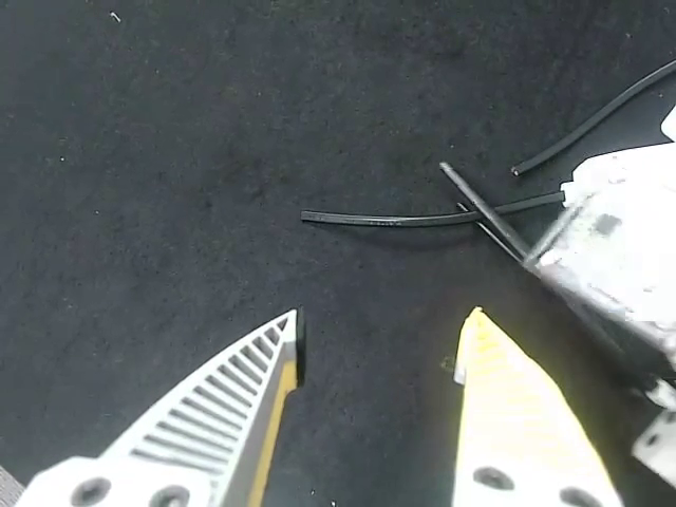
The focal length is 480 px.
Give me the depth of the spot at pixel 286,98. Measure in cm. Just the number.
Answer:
26.1
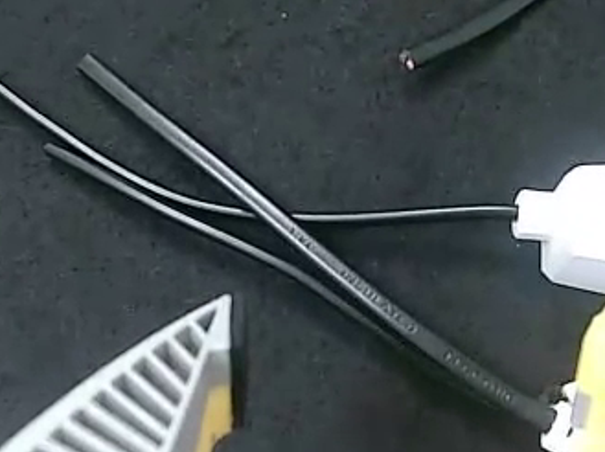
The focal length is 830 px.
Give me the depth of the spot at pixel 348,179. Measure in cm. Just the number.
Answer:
18.9
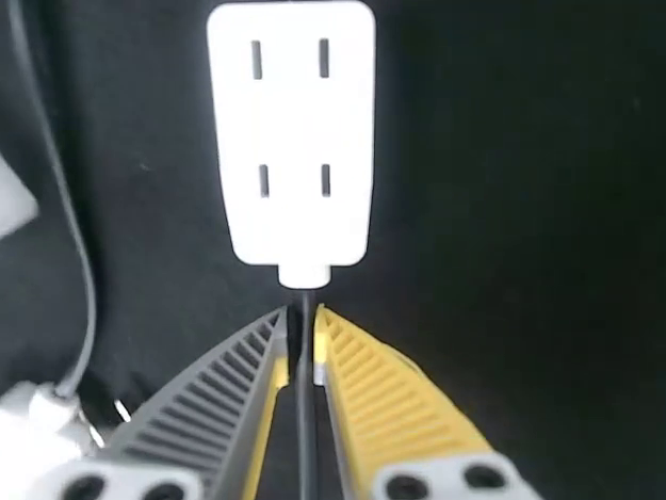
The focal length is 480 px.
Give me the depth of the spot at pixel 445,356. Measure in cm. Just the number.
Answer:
13.6
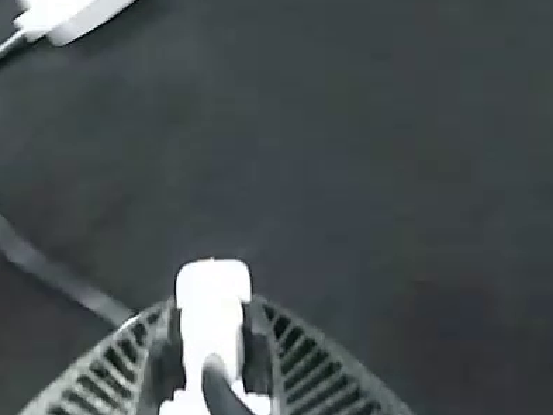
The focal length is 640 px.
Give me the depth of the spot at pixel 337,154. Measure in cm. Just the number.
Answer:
25.6
